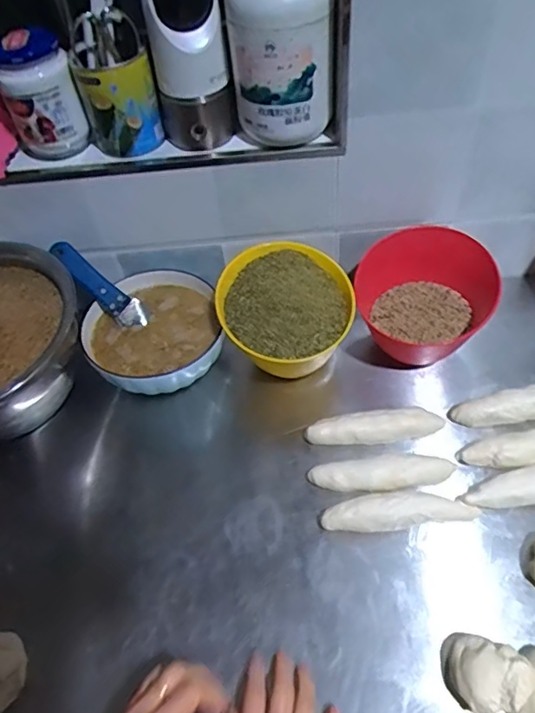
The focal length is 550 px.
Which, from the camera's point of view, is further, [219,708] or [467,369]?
[467,369]

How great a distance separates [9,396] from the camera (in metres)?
0.594

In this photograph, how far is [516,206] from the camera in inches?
27.71

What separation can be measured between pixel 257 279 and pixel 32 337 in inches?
10.77

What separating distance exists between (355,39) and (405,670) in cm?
60.2

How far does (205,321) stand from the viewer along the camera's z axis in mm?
699

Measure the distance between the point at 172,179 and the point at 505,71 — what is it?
0.386 metres

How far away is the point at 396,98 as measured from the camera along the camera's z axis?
0.587 meters

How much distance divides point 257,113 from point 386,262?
231 mm

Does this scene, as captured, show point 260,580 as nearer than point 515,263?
Yes

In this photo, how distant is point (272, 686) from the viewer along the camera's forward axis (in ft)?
1.559

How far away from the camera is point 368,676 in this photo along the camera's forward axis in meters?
0.498

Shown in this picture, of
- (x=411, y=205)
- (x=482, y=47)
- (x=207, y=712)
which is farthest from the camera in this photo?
(x=411, y=205)

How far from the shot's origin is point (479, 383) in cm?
69.8

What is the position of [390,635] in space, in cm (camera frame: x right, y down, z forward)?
(11.7, 26.6, 51.6)

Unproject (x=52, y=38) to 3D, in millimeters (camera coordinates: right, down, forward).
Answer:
(-242, -358, 630)

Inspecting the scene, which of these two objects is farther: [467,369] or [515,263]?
[515,263]

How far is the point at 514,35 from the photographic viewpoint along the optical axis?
1.785 ft

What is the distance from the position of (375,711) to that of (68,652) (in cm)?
29.9

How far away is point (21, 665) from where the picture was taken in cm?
51.6

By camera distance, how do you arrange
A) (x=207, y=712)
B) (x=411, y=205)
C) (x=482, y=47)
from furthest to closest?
(x=411, y=205) → (x=482, y=47) → (x=207, y=712)

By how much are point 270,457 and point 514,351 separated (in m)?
0.347

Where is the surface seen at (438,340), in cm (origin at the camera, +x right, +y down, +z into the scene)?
(20.8, -2.0, 67.3)
